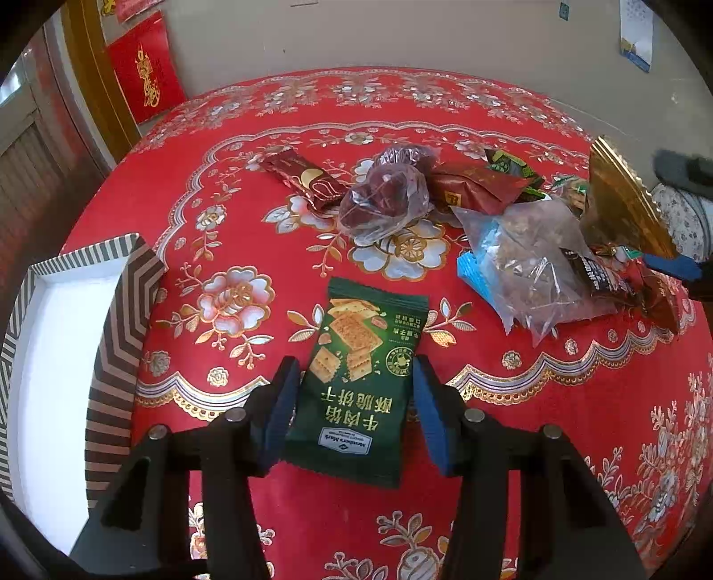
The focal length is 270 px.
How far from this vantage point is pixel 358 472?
0.096m

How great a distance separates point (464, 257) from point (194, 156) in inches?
11.48

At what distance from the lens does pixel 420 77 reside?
363mm

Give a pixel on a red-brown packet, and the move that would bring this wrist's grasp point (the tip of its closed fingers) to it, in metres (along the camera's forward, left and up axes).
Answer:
(308,179), offset (0.050, 0.032, 0.117)

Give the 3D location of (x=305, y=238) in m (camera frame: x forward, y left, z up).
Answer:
(0.167, 0.030, 0.035)

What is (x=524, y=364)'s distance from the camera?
0.123 meters

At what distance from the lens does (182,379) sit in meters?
0.122

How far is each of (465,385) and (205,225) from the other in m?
0.199

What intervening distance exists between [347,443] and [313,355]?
4.2cm

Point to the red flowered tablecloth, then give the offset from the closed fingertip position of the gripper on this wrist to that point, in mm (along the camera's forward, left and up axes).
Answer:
(250, 232), offset (41, 69, 76)

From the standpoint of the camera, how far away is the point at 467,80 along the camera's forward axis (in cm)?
37.8

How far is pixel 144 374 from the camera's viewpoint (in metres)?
0.122

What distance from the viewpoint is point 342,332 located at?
0.124 metres

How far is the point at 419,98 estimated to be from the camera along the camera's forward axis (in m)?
0.298

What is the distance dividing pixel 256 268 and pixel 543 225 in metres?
0.163

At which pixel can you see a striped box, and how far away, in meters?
(125,312), 0.114 meters

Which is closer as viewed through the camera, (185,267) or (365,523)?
(365,523)

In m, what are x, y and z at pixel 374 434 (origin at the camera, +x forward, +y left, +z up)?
(0.102, -0.009, -0.057)

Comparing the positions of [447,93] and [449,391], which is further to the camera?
[447,93]

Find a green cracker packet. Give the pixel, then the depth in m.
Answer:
(357, 379), 0.112 m

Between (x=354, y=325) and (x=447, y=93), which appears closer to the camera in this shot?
(x=354, y=325)

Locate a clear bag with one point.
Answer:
(526,268)
